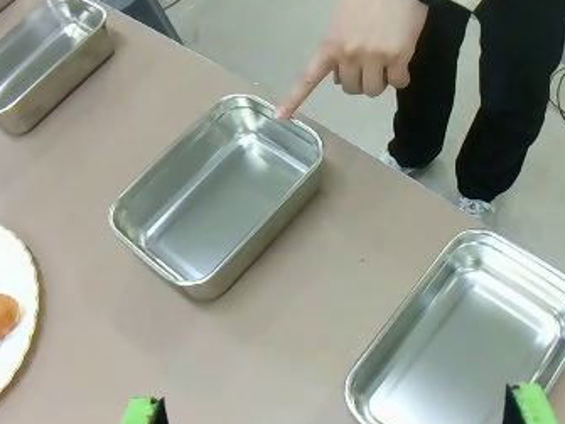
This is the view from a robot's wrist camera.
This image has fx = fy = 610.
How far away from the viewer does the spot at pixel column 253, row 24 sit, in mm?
2046 millimetres
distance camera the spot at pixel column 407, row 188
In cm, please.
56.0 centimetres
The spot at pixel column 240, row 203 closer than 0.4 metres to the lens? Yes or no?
no
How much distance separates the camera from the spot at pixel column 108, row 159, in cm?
63.7 centimetres
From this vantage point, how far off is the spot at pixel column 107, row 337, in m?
0.532 metres
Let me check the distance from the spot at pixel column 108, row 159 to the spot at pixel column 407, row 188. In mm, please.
315 millimetres
